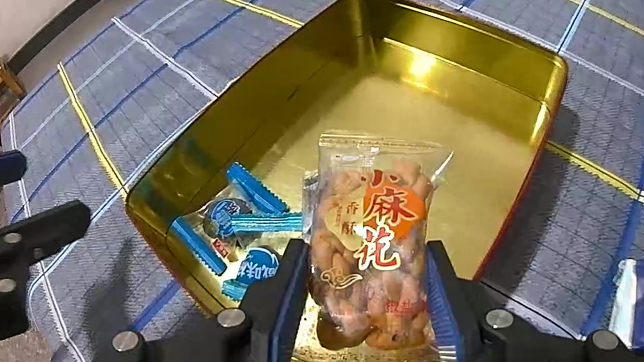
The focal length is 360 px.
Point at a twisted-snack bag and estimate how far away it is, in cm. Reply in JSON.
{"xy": [375, 182], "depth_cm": 12.2}
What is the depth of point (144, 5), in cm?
42.7
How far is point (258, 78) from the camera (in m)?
0.230
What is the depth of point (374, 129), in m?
0.249
